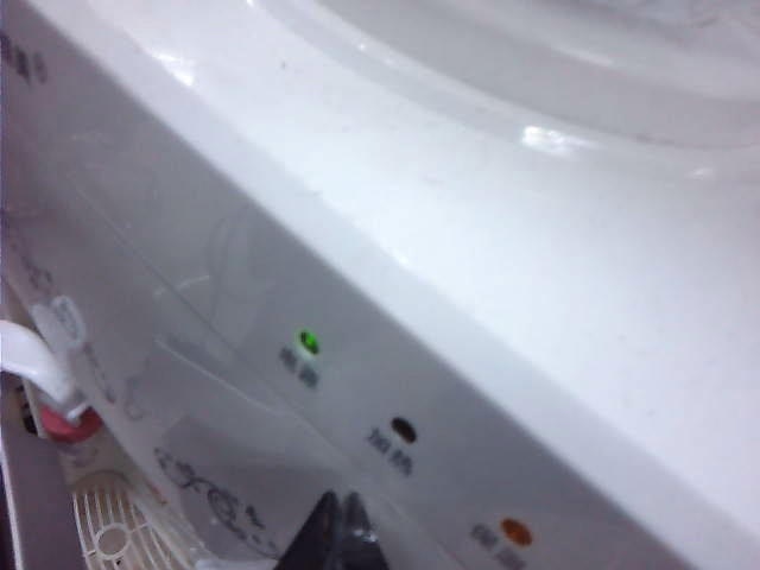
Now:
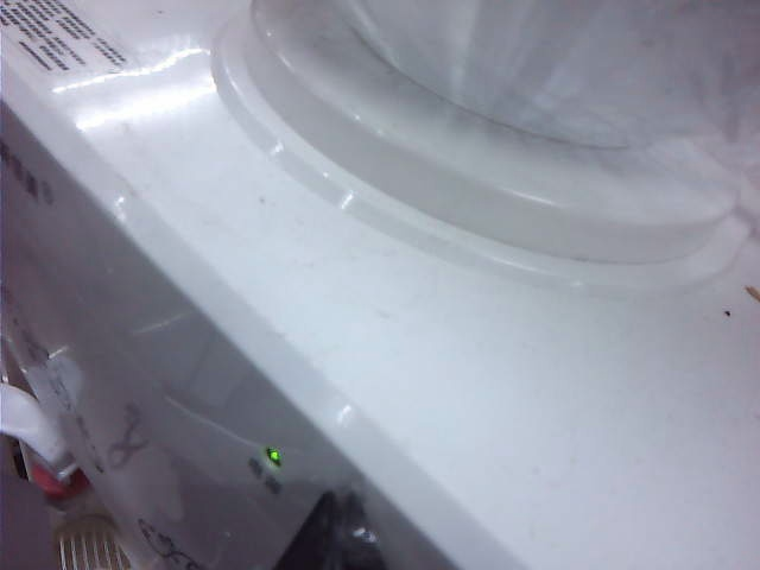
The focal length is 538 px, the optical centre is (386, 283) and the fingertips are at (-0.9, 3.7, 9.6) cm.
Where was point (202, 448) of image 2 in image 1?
[226, 350]
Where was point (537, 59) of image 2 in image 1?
out of view
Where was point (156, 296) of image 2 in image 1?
[167, 165]
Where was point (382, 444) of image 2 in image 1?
[439, 305]
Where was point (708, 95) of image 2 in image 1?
out of view
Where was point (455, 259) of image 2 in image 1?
[505, 133]
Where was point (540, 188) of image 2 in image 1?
[601, 50]
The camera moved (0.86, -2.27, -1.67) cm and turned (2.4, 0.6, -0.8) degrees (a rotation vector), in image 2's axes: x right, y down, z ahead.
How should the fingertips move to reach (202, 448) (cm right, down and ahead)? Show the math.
Same point in image 1: (226, 350)
Lens distortion: small
With the camera's turn undone = (226, 350) rotated by (-2.4, -0.6, 0.8) degrees = (218, 371)
Parallax in y = 371 - 448 = -77 px
Pixels from centre = 371 - 283 = 88 px
Depth = (focal length * move down - pixels from centre * move ahead) / parallax = (538 * (-2.27) - 88 * (-1.67)) / (-77) = (-1221.26 - (-146.96)) / (-77) = -1074.3 / (-77) = 14.0 cm
Right of the camera = (x - centre x) * depth / focal length = (202 - 386) * 14.0 / 538 = -4.8 cm
Down from the camera = (y - centre y) * depth / focal length = (448 - 283) * 14.0 / 538 = 4.3 cm
From the fingertips = (right, down, depth) - fingertips = (-4.8, 4.3, 14.0) - (-0.9, 3.7, 9.6) = (-3.9, 0.6, 4.4) cm
Between the fingers? no
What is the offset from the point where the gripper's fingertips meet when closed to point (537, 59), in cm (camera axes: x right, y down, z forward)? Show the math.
Same point in image 1: out of view, so can't triangulate
Depth by eye: about 12.5 cm
Right of the camera = (x - centre x) * depth / focal length = (537 - 386) * 12.5 / 538 = 3.5 cm
Down from the camera = (y - centre y) * depth / focal length = (59 - 283) * 12.5 / 538 = -5.2 cm
From the fingertips = (right, down, depth) - fingertips = (3.5, -5.2, 12.5) - (-0.9, 3.7, 9.6) = (4.4, -8.9, 2.9) cm
Between the fingers? no
